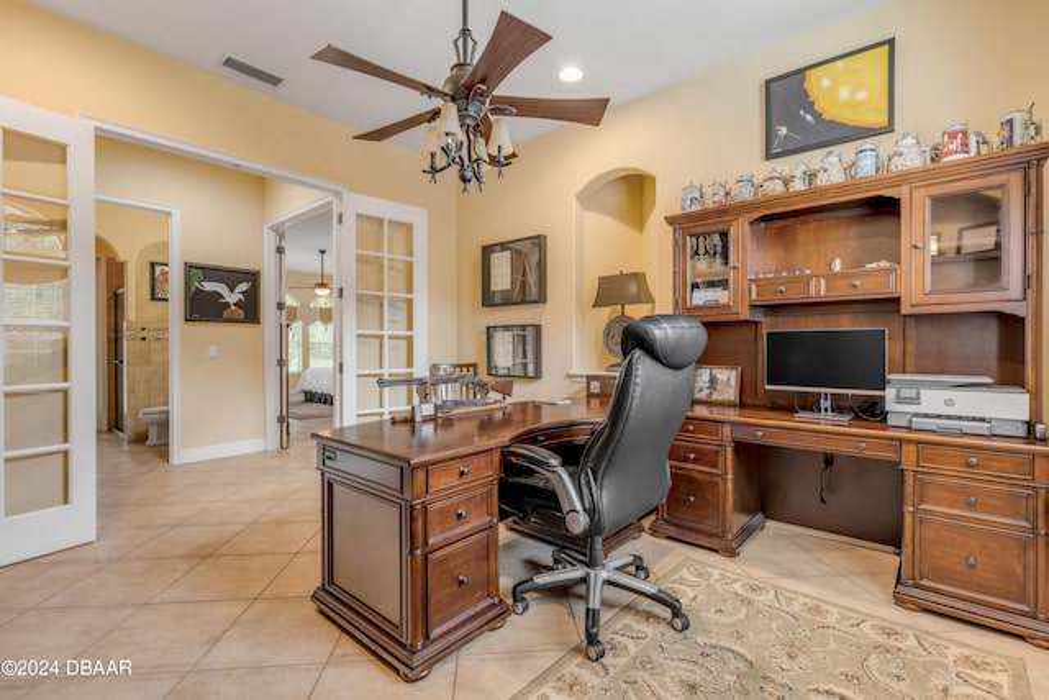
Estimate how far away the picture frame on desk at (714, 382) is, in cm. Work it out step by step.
Opposite edges: (694, 385), (740, 385)
Physical size ≈ 29.1 cm
Apparent size = 740 - 694 = 46 px
Focal length ≈ 470 px
Depth = focal length * physical size / apparent size = 470 * 29.1 / 46 = 297.3 cm
